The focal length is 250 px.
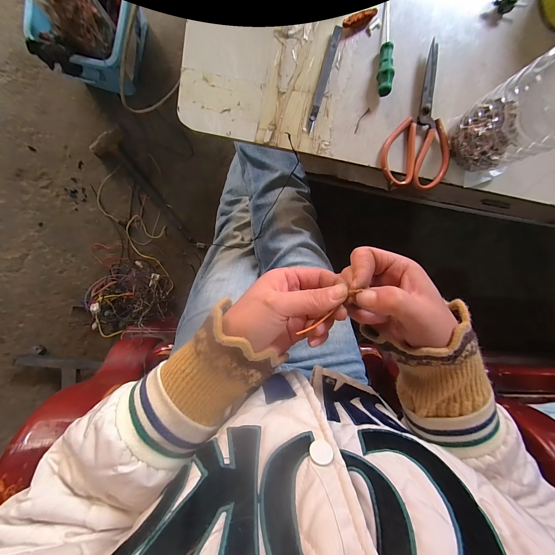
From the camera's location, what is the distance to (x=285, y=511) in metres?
0.139

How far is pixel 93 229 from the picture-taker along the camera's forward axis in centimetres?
75.8

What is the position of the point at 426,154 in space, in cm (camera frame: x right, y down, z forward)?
(22.7, -18.8, 38.6)

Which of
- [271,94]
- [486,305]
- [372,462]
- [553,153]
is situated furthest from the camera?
[486,305]

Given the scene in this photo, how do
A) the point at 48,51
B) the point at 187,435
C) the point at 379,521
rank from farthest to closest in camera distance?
the point at 48,51 > the point at 187,435 > the point at 379,521

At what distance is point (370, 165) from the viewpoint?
0.387m

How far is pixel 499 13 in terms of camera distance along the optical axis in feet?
1.218

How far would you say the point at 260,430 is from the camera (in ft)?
0.574

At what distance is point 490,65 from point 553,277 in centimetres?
90.2

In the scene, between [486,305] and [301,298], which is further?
[486,305]

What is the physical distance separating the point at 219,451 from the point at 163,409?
6.9 centimetres

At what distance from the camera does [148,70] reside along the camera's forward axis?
28.28 inches

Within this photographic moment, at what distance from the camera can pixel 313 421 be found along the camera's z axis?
18.1 centimetres

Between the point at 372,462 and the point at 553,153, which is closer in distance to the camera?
the point at 372,462

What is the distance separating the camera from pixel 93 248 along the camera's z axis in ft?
2.523

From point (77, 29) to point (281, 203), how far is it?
22.59 inches

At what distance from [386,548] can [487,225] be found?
40.17 inches

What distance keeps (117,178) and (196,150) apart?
24.5cm

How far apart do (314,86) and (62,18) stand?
561 mm

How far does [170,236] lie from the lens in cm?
77.4

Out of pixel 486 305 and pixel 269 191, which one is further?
pixel 486 305

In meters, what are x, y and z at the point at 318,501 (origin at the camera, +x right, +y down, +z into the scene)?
(0.022, 0.122, 0.139)

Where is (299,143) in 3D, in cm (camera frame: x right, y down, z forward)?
(3.2, -19.5, 37.0)
